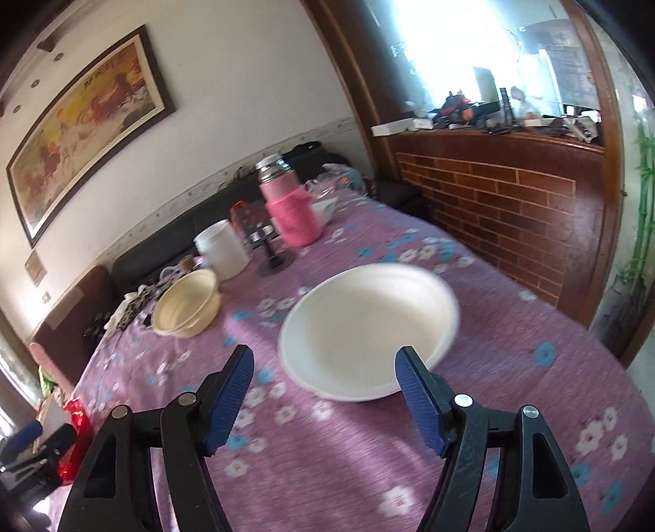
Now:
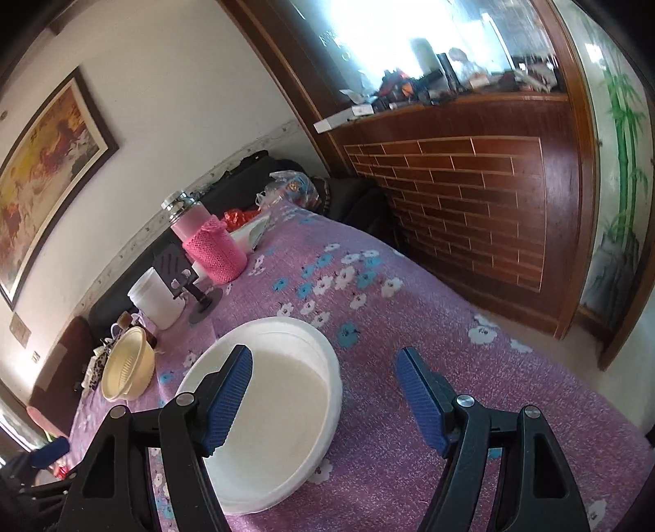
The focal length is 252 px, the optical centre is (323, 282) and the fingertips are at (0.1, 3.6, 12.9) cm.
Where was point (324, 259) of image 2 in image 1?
[408, 237]
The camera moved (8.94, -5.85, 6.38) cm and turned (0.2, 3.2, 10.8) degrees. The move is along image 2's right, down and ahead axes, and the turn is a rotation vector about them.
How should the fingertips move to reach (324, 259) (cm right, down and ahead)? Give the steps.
Match in image 1: (408, 237)
Lens distortion: too large to triangulate
Depth ~ 30.2 cm
Right of the camera = (x - centre x) * depth / focal length = (324 - 323) * 30.2 / 252 = 0.1 cm
Down from the camera = (y - centre y) * depth / focal length = (259 - 282) * 30.2 / 252 = -2.8 cm
Offset = (right, down, depth) - fingertips = (0.1, -2.8, 30.2) - (0.1, 3.6, 12.9) = (0.0, -6.4, 17.3) cm
If I closed now, would that point be between the fingertips? no
